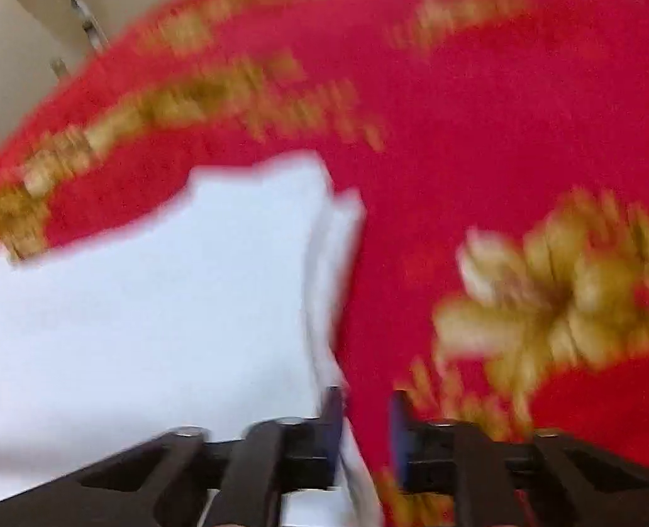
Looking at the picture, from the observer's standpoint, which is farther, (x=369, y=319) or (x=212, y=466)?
(x=369, y=319)

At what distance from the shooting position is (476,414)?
8.62 inches

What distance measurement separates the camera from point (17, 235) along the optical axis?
48.6cm

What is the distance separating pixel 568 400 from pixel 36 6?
2440 mm

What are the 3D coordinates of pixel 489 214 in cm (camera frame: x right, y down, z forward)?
(11.6, -3.6, 32.0)

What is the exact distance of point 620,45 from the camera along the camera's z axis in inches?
20.19

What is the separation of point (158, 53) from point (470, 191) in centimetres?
81.9

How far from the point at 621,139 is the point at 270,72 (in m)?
0.453

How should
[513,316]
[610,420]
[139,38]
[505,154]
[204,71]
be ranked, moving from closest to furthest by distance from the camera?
[610,420] < [513,316] < [505,154] < [204,71] < [139,38]

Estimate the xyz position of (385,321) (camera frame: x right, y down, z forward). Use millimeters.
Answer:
(36, 34, 274)

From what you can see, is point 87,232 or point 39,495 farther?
point 87,232

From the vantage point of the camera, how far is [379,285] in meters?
0.295

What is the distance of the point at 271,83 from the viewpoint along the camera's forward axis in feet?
1.926

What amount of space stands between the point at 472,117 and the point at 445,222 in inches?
6.19

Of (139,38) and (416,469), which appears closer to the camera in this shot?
(416,469)

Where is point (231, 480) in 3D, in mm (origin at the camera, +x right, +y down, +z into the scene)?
(-17, 37, 74)

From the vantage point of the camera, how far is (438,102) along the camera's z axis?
45.4 cm

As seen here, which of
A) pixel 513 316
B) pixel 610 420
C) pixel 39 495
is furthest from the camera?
pixel 513 316

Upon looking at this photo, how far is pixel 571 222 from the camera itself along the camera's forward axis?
11.67 inches

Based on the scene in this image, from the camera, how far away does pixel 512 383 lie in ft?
0.740

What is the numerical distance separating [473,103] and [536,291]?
25.5 cm

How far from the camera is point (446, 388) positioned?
0.767 feet

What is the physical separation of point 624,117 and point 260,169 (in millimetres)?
359
